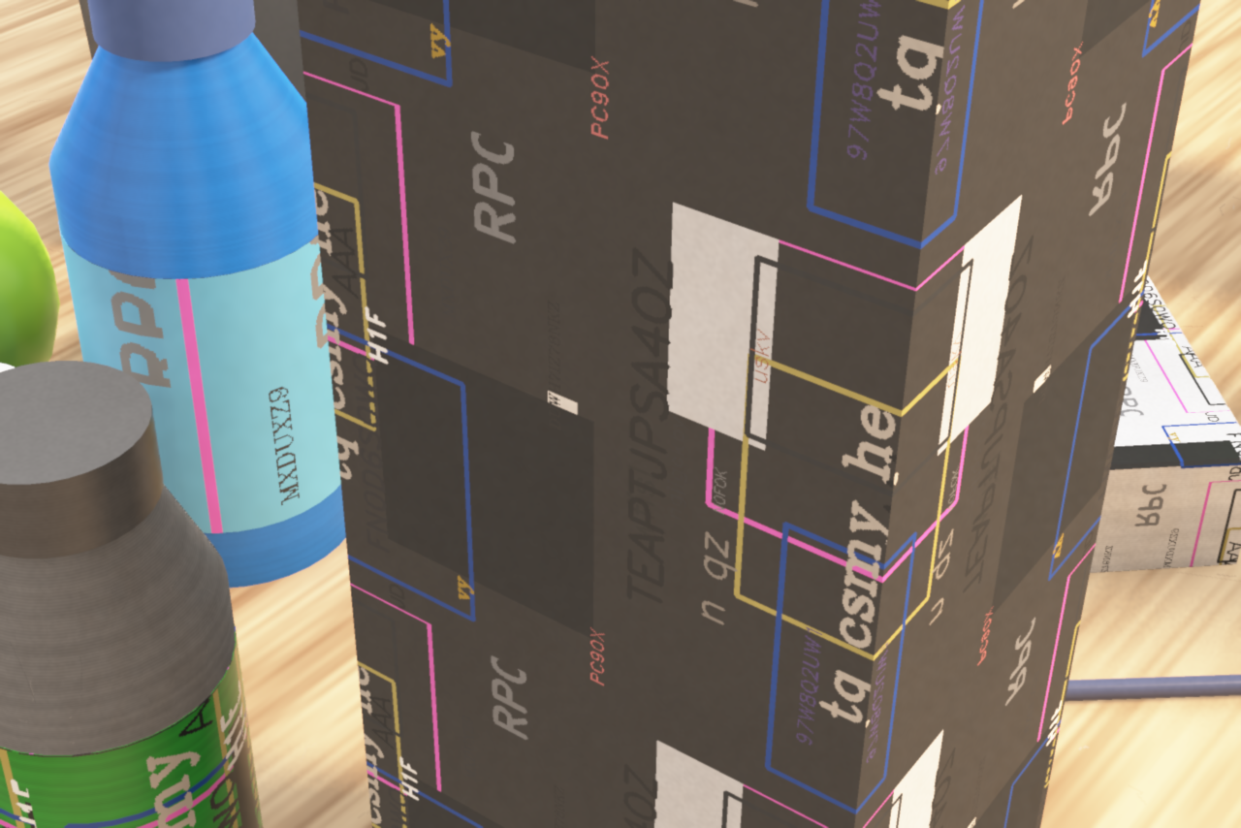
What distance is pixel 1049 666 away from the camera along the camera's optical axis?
0.272 metres

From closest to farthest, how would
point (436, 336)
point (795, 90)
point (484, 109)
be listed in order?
1. point (795, 90)
2. point (484, 109)
3. point (436, 336)

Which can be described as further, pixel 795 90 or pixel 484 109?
pixel 484 109

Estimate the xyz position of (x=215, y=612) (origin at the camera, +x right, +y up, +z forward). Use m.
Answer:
(-0.060, -0.030, 0.293)

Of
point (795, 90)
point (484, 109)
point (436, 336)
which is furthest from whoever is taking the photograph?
point (436, 336)

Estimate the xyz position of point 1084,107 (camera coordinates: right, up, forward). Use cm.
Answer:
(4.8, 3.2, 20.3)

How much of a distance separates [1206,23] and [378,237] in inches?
19.48

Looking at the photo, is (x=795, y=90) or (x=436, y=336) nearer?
(x=795, y=90)

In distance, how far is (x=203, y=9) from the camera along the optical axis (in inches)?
13.93

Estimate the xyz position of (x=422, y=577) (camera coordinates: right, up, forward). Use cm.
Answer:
(-2.5, -2.1, 25.1)

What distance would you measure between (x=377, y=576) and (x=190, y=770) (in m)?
0.062

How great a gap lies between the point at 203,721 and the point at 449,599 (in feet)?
0.217

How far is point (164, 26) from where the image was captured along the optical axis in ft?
1.158

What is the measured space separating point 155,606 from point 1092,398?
0.442 feet

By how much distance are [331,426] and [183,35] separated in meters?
0.091

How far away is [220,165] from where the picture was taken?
1.192ft

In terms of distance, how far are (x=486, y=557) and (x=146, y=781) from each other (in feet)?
0.275

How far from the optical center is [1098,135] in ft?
0.689

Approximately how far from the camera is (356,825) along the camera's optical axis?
1.182 feet

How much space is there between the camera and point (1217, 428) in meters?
0.415

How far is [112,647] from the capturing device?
280 millimetres

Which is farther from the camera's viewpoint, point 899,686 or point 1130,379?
point 1130,379

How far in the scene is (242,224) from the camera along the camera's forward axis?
367 millimetres
